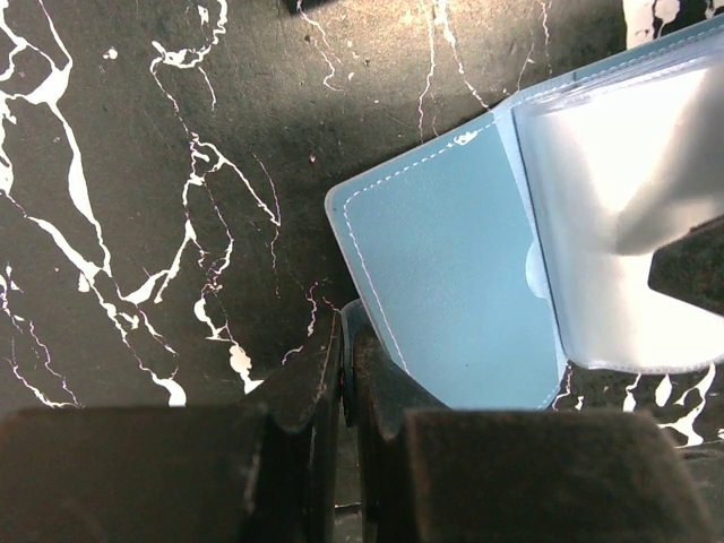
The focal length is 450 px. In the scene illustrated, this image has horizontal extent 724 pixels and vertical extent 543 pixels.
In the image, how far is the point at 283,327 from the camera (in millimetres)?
176

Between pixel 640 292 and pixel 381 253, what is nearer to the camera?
pixel 381 253

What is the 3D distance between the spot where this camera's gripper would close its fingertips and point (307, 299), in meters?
0.029

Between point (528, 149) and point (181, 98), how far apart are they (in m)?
0.112

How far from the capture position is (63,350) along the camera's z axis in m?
0.178

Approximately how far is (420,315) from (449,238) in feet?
0.077

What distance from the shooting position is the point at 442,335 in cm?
13.1

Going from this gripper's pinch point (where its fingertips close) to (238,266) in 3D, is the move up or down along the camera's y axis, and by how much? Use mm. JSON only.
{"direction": "up", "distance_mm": 22}

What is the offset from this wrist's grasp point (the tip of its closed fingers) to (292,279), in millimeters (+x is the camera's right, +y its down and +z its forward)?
(-21, -17, 19)

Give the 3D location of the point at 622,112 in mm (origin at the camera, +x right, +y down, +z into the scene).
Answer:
(74, -45, 121)

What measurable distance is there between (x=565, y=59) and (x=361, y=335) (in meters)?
0.110

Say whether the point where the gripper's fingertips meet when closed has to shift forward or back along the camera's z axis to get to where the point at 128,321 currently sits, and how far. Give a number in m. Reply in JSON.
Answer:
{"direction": "forward", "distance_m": 0.024}

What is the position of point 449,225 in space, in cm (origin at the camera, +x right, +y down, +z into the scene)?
(2.7, -1.4, 12.6)

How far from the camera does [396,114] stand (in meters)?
0.147

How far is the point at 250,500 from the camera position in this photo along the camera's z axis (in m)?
0.035

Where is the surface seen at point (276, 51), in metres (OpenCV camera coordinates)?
(-0.024, -0.071, 0.139)

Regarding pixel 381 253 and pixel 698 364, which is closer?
pixel 381 253

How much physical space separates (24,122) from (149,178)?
4.3 cm

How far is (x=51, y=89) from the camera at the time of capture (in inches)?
5.58

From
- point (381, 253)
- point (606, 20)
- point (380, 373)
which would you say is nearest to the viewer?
point (380, 373)

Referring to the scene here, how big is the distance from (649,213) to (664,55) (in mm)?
49

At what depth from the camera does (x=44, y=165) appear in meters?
0.151

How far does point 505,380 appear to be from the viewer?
0.146m

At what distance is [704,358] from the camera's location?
0.146 metres

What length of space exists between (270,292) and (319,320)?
0.073 ft

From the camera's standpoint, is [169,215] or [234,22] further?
[169,215]

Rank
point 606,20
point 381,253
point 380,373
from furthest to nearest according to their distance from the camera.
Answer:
1. point 606,20
2. point 381,253
3. point 380,373
